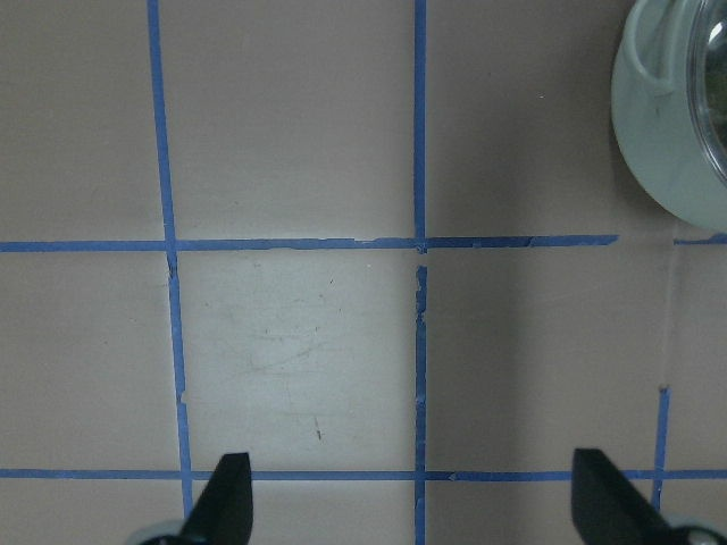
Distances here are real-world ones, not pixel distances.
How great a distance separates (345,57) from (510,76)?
148 millimetres

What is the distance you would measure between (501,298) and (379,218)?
13.9 centimetres

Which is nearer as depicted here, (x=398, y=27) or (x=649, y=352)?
(x=398, y=27)

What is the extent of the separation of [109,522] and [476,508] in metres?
0.38

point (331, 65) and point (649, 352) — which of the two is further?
point (649, 352)

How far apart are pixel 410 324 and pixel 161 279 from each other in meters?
0.24

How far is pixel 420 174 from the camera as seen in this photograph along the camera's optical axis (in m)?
0.49

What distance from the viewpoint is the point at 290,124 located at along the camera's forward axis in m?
0.48

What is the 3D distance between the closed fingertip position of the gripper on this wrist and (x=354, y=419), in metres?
0.38

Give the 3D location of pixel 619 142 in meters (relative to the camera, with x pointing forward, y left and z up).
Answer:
(0.444, -0.213, 0.112)

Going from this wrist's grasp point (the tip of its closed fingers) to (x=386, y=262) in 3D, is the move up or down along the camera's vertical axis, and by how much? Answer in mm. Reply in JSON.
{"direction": "up", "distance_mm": 69}

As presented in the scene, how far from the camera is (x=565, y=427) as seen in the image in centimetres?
52.4

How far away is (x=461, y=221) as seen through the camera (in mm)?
493

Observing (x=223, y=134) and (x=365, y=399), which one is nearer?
(x=223, y=134)

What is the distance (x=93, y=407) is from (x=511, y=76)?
514 mm

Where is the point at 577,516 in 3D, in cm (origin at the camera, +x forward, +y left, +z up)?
(14.2, -5.7, -6.5)

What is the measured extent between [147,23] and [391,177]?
0.846ft

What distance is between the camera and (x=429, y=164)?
48.5cm

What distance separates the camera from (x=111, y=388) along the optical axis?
527 millimetres

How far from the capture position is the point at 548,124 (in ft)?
1.56

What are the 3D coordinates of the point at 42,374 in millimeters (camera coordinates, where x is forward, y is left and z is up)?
(527, 325, -100)

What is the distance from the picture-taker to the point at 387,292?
0.51m

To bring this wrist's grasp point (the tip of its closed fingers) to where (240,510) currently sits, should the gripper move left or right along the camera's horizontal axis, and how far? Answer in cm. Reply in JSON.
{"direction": "left", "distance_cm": 4.4}

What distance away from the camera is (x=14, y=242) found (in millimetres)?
505

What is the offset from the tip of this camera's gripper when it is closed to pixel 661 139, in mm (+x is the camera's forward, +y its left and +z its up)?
(233, -208, 159)
